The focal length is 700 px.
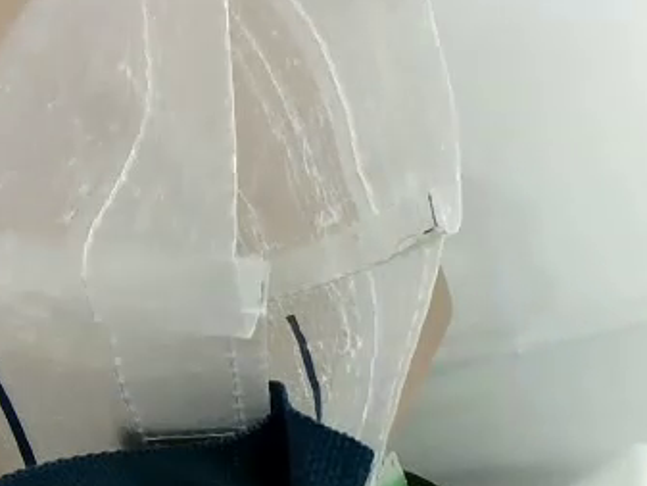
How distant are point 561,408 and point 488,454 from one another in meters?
0.179

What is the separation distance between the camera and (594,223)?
1.109 m

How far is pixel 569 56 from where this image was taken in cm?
97.9

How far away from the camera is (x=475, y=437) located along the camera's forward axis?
4.286 ft

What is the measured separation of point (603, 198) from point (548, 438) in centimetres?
46.7

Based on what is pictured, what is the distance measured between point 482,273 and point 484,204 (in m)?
0.142

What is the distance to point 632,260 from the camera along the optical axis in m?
1.117

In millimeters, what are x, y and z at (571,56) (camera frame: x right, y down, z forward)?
(366, -286, 977)

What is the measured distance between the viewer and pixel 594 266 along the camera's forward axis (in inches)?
45.16

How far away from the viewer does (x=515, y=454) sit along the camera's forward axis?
49.75 inches

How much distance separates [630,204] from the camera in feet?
3.486

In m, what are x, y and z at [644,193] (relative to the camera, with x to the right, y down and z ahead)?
(0.515, -0.092, 1.045)

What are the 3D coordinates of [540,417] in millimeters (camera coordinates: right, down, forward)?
(410, 321, 1236)

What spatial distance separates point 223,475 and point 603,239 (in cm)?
110.5

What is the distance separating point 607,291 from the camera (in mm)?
1168

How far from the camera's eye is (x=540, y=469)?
1.234m
